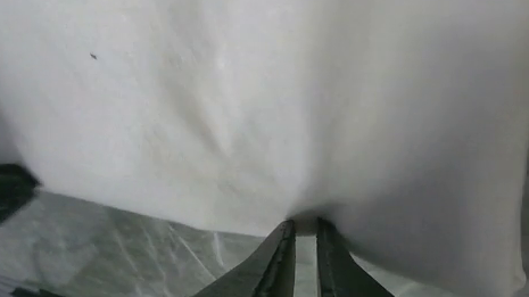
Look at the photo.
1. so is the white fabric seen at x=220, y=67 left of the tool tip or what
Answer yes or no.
Yes.
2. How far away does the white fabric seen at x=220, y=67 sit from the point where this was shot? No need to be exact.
5 inches.
